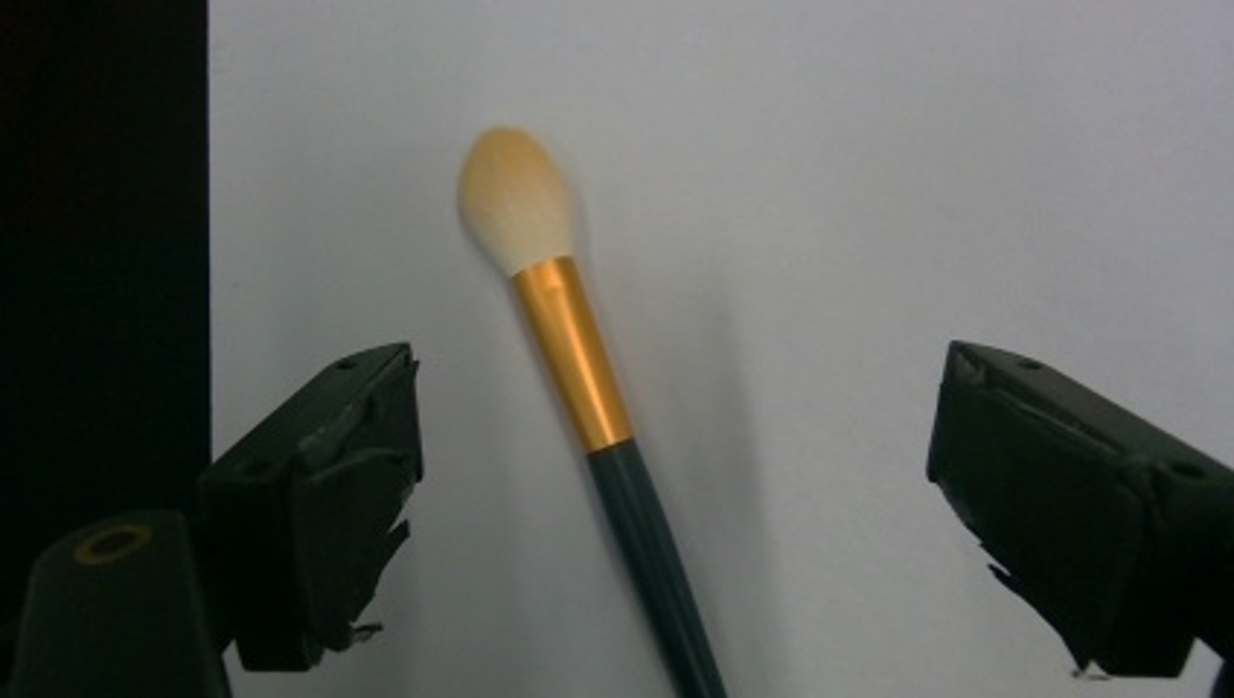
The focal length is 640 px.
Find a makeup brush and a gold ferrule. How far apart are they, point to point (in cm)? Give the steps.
Makeup brush: pixel (510, 184), depth ≈ 15.7 cm
Gold ferrule: pixel (545, 283), depth ≈ 15.3 cm
Difference in the image plane ≈ 2.7 cm
Depth difference = 15.7 − 15.3 = 0.4 cm
Straight-line distance = √(difference in the image plane² + depth difference²) = √(2.7² + 0.4²) = 2.7 cm
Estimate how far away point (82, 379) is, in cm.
15.5
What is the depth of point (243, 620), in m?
0.07
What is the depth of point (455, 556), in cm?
15.2
